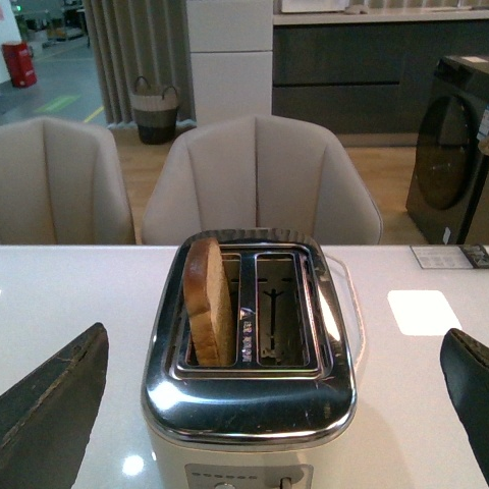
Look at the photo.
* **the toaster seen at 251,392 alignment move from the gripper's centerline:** left: 1mm; down: 147mm
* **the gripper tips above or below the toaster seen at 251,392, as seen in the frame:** above
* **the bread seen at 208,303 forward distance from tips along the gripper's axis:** 171mm
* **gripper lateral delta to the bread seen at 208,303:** left: 33mm
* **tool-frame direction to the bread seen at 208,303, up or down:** down
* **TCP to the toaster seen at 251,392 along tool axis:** 109mm
